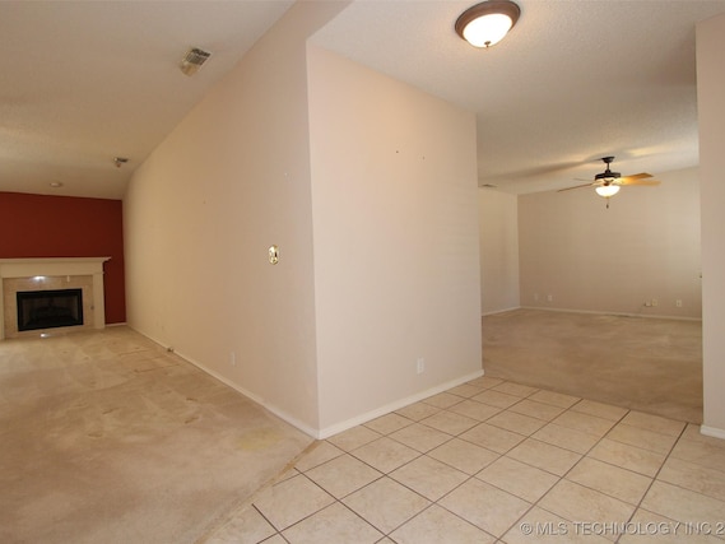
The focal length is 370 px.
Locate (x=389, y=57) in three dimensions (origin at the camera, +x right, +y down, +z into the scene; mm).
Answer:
(189, -1549, 2721)

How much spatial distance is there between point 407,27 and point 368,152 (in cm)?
81

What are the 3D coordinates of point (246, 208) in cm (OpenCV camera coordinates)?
(-99, -54, 314)

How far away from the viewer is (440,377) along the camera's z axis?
3.40 m

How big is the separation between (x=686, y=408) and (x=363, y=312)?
2.56m

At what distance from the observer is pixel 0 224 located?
6.38 meters

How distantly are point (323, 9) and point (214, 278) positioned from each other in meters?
2.52

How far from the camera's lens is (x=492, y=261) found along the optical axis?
824cm

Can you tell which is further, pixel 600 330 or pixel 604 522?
pixel 600 330

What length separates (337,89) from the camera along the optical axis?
261cm

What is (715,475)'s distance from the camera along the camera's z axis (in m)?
2.07

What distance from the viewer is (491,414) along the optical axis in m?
2.88

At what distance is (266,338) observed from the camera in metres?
2.98

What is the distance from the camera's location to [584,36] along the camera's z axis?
262 cm

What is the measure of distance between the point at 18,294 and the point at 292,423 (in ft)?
22.8

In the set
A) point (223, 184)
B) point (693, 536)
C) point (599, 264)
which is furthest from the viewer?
point (599, 264)

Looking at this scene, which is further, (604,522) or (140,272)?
(140,272)

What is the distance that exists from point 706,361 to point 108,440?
4000mm

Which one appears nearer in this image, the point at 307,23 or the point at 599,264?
the point at 307,23

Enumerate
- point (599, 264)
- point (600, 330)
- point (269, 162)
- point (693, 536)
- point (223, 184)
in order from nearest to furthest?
point (693, 536) → point (269, 162) → point (223, 184) → point (600, 330) → point (599, 264)

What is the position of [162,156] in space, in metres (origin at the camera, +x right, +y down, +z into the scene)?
(-2.71, -1.57, 4.94)

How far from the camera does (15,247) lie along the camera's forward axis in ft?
21.4

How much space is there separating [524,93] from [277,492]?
3.71 metres
